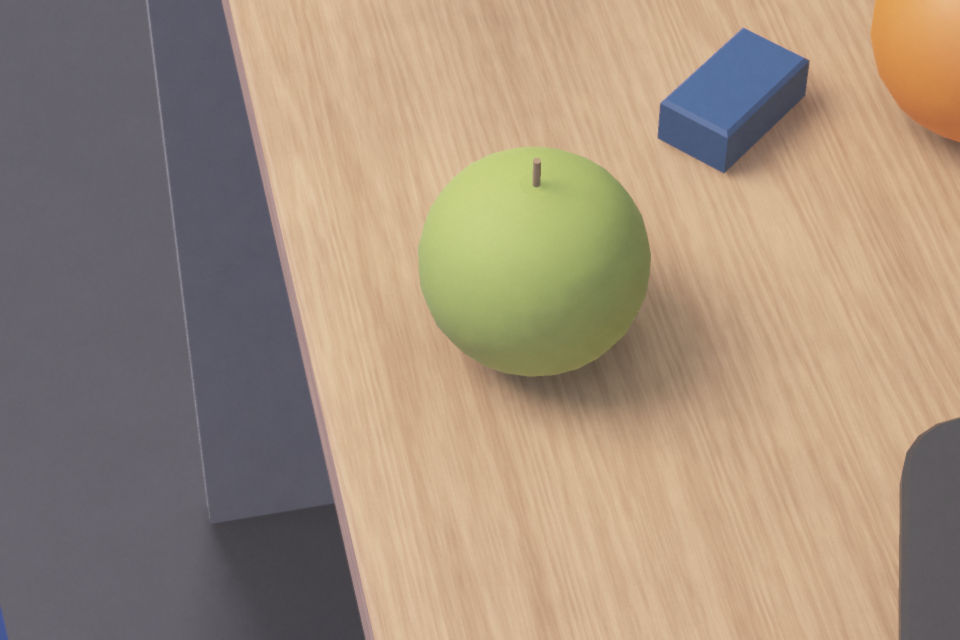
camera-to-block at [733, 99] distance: 87.6 centimeters
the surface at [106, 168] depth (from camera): 208.5 centimeters
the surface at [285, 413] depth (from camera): 176.5 centimeters
